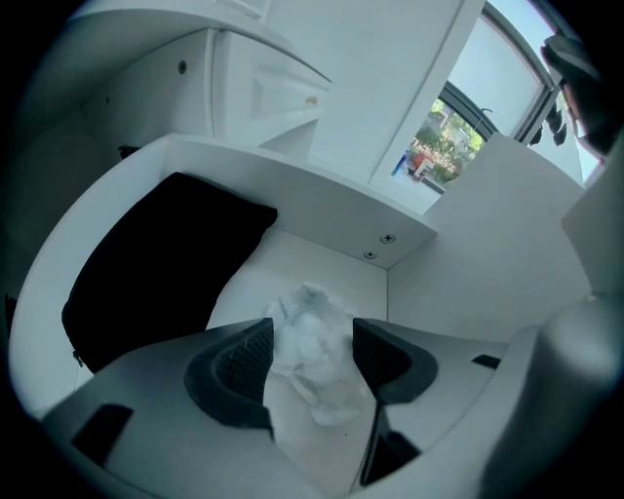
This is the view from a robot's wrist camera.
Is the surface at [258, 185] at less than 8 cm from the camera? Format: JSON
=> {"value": false}
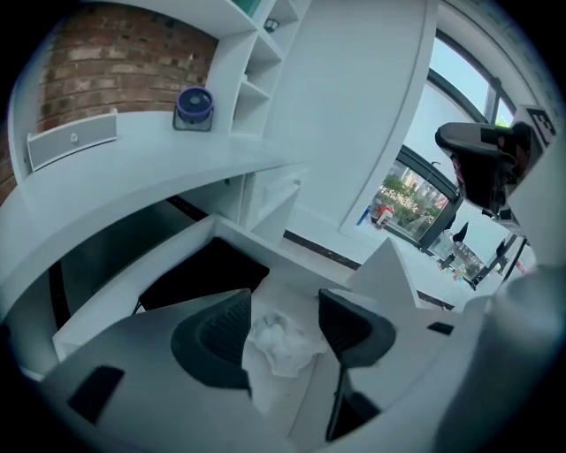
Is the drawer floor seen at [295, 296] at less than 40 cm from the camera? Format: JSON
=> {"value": true}
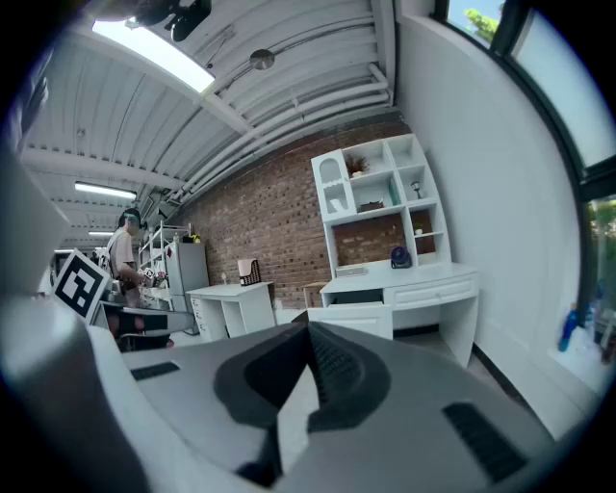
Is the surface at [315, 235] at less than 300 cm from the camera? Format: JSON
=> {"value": true}
